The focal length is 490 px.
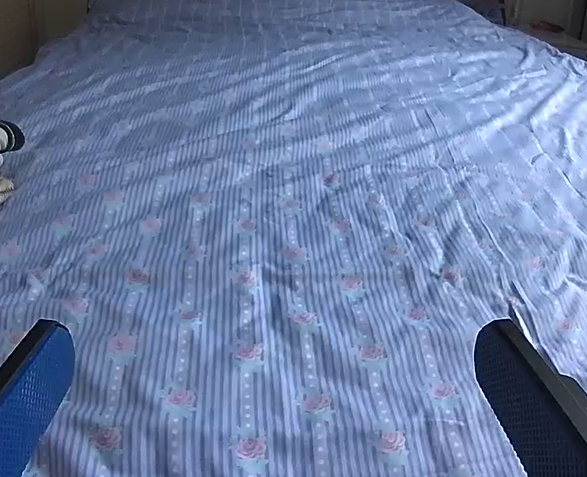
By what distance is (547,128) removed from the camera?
30.63 inches

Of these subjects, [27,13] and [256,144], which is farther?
[27,13]

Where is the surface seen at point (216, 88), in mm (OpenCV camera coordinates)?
(-138, -269, 842)

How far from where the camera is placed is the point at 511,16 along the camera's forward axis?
7.279ft

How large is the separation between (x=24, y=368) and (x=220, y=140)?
23.35 inches

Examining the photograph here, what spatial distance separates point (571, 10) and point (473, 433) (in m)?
2.765

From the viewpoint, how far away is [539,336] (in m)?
0.401

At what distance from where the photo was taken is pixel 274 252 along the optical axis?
19.21 inches

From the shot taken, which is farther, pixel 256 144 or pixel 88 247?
pixel 256 144

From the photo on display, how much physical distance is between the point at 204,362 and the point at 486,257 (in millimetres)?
308

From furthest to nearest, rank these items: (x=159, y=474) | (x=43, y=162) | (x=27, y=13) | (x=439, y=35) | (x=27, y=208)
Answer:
(x=27, y=13), (x=439, y=35), (x=43, y=162), (x=27, y=208), (x=159, y=474)

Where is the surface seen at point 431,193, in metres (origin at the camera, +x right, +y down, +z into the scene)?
(0.170, -0.053, 0.580)

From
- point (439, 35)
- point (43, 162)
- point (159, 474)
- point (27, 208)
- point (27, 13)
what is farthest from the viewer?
point (27, 13)

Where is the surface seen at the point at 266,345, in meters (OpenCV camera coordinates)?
(-0.022, 0.089, 0.396)

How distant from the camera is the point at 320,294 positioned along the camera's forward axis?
44.6cm

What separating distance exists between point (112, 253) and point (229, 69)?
595 millimetres

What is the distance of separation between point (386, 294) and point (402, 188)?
179mm

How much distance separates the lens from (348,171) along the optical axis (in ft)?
1.987

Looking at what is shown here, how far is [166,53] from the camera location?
3.489ft

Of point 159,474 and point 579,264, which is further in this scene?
point 579,264

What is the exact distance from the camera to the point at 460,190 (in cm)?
58.8

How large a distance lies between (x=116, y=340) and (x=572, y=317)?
0.417 m

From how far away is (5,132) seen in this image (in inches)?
20.06
